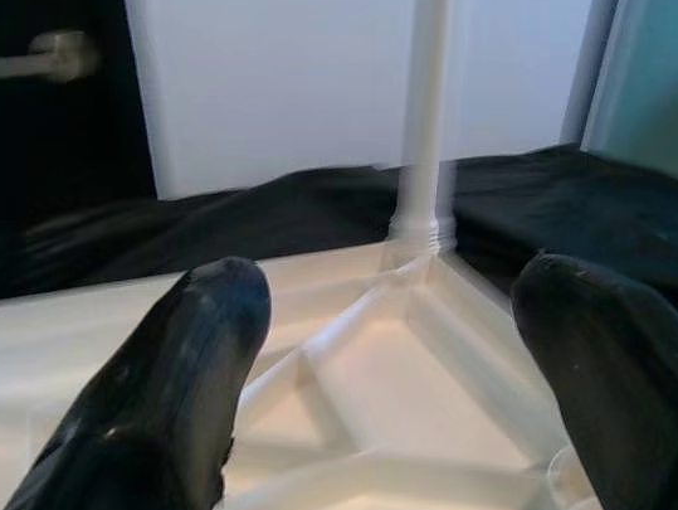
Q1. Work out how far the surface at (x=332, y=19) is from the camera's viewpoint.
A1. 27.2in

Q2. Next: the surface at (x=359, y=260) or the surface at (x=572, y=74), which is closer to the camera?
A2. the surface at (x=359, y=260)

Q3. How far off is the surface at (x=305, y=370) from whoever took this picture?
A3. 13.0in

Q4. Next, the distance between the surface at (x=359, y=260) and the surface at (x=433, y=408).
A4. 6.5in

